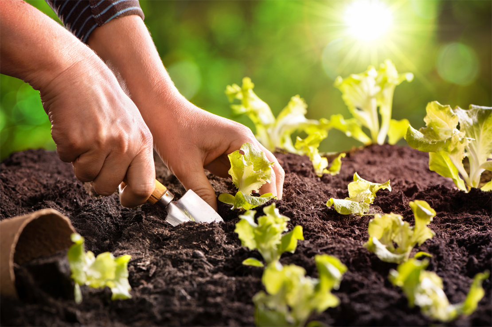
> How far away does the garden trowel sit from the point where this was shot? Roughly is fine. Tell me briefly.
The camera is 477 millimeters from the garden trowel.
